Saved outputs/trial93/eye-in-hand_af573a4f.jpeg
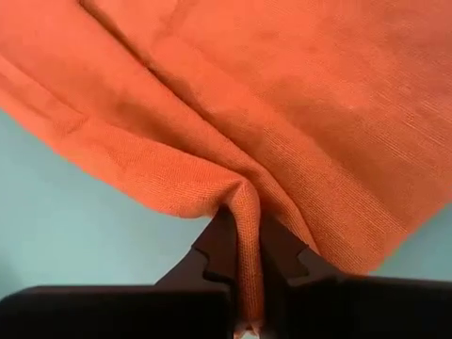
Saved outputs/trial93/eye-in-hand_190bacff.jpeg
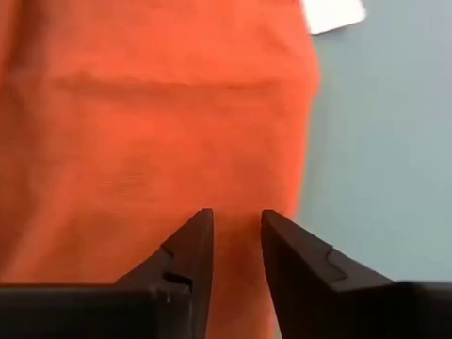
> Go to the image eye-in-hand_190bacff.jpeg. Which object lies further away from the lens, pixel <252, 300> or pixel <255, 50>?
pixel <255, 50>
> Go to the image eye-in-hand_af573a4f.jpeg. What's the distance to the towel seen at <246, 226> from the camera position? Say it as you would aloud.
four inches
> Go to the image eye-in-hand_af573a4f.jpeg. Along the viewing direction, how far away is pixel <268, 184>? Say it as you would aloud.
four inches
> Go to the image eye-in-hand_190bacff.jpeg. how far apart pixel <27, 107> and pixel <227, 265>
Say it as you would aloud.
four inches
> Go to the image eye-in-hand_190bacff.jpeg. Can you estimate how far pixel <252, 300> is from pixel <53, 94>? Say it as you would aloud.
four inches
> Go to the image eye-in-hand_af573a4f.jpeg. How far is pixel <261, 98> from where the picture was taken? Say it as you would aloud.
five inches
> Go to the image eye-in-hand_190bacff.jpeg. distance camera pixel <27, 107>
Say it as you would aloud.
four inches
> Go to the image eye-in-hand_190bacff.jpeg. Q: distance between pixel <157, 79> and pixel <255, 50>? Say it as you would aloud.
two inches
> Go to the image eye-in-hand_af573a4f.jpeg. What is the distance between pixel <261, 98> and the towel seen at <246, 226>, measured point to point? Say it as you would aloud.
two inches
